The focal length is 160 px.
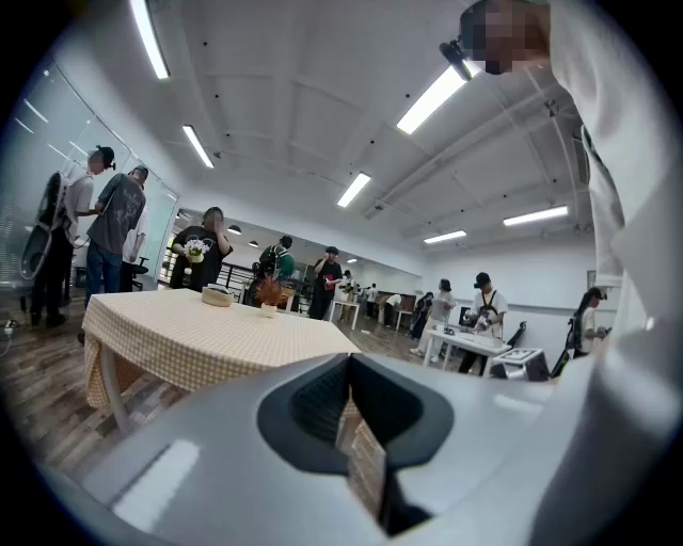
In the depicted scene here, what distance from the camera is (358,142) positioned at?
244.0 centimetres

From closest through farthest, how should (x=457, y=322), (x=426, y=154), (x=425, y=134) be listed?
(x=425, y=134) < (x=426, y=154) < (x=457, y=322)

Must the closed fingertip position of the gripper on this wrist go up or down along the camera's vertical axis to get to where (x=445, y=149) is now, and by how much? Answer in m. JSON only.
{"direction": "up", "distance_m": 1.945}

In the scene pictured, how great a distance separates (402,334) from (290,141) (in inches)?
233.91

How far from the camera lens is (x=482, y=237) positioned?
371.2 centimetres

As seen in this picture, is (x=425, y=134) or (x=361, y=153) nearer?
(x=425, y=134)

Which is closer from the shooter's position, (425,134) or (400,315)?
(425,134)

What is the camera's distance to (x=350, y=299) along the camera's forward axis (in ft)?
15.961

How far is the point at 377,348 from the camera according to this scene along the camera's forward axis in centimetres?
308.3

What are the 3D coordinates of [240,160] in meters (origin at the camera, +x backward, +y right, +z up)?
(-3.232, -2.680, 2.904)

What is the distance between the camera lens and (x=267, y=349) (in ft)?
1.704

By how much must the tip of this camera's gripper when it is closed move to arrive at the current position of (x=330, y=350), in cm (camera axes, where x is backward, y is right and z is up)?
(-57.2, -7.2, -29.7)

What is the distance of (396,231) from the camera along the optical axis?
5022 millimetres

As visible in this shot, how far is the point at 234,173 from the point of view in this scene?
11.298 ft

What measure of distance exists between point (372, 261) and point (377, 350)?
8.530 ft

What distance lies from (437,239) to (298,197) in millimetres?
3791

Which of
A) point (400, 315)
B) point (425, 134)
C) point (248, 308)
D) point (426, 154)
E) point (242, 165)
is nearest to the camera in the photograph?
point (248, 308)

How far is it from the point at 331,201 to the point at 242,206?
94.13 inches

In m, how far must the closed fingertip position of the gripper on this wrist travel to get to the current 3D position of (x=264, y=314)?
0.986

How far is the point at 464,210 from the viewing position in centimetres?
311.6

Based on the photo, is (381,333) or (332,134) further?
(381,333)

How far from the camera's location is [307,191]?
4.099 metres

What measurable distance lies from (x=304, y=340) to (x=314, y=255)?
515.6 centimetres

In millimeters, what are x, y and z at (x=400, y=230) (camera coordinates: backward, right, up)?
(-5028, 1839, 1373)

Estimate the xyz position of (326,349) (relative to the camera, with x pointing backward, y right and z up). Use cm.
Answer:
(-67.9, -8.3, -34.5)

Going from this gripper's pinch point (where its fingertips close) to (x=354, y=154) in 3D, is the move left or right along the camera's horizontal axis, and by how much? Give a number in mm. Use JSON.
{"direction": "right", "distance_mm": 191}

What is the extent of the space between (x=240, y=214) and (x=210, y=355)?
4.289 metres
